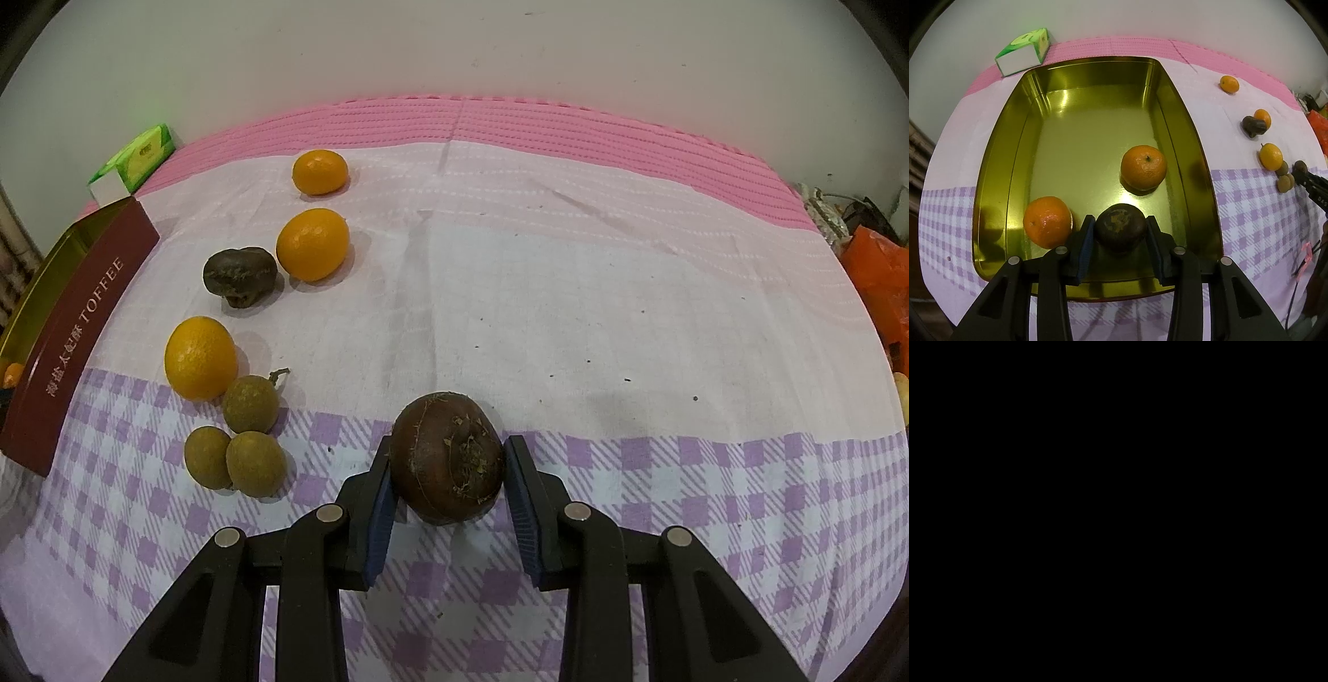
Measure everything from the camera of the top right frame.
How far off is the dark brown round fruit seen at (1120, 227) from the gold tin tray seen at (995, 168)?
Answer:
4.8 inches.
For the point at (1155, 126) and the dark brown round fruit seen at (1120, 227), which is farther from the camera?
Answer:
The point at (1155, 126).
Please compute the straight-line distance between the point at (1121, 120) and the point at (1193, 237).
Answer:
5.6 inches.
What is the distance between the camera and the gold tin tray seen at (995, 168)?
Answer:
4.6 inches.
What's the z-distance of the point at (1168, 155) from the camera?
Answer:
6.3 inches.
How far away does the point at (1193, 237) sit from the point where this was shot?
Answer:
4.9 inches.
